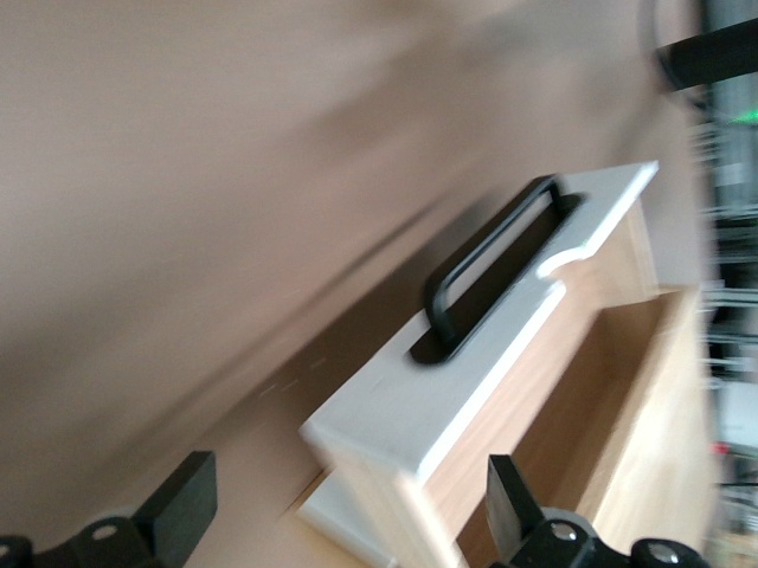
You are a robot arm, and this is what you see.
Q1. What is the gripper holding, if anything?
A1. Nothing.

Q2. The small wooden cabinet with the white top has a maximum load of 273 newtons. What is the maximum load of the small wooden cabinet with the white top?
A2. Its maximum load is 273 newtons.

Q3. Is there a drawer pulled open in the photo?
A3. Yes, a wooden drawer is open.

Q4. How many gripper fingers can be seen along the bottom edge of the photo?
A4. There are two gripper fingers along the bottom edge.

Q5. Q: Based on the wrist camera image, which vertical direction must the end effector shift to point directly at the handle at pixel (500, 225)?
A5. It's up.

